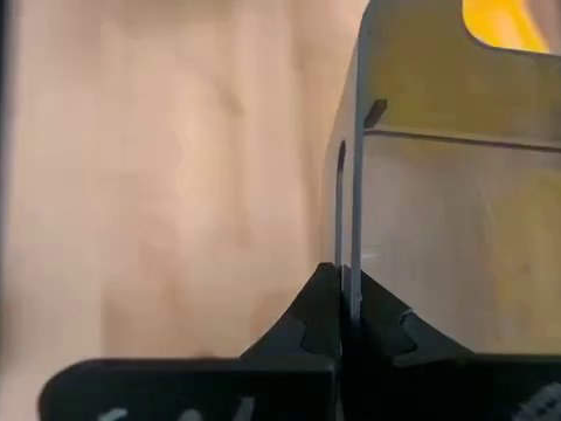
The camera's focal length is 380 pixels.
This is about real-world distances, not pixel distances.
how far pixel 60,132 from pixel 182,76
About 3.6in.
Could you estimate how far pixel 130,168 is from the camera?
About 10.4in.
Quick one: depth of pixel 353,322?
About 3.1in.
